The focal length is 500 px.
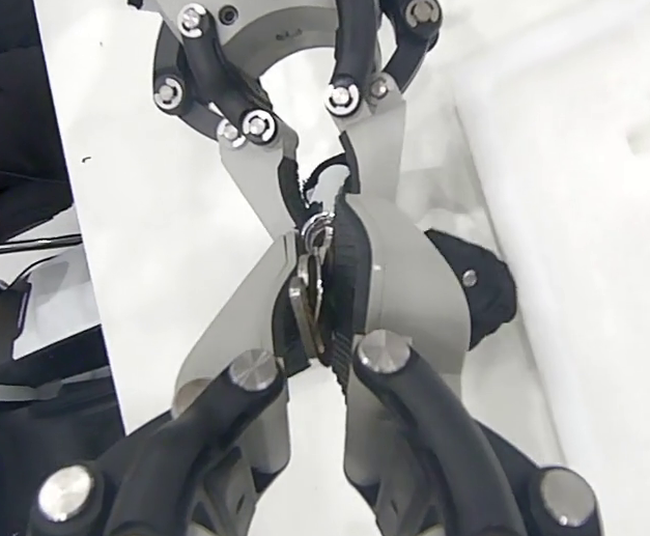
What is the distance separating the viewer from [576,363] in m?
0.238

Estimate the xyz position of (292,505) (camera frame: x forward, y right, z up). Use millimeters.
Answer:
(335, -24, -157)

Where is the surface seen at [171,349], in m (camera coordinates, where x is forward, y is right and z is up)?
(0.379, -0.119, -0.062)

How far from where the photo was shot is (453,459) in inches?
2.85

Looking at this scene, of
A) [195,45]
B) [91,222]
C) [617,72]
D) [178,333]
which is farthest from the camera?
[91,222]

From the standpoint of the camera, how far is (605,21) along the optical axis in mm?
232

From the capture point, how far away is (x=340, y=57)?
13.2 centimetres

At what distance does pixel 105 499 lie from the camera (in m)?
0.074

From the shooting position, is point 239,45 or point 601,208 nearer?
point 239,45

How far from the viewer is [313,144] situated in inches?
13.21

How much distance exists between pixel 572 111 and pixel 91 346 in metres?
0.721

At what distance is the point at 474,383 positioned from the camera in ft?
0.958

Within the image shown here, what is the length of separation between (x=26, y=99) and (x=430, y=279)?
1.953ft

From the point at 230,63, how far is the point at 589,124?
7.34 inches

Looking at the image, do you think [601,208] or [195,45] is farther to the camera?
[601,208]

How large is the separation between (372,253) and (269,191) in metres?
0.054

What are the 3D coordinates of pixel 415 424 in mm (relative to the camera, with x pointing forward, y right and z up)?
(78, 13, -24)

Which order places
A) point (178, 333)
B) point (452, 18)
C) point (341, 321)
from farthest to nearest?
point (178, 333)
point (452, 18)
point (341, 321)

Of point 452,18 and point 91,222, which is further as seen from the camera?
point 91,222

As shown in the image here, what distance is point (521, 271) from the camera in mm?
247

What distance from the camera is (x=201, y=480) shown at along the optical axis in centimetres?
7.6

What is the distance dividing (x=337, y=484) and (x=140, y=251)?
22.7 cm

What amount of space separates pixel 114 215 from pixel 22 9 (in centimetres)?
36.5
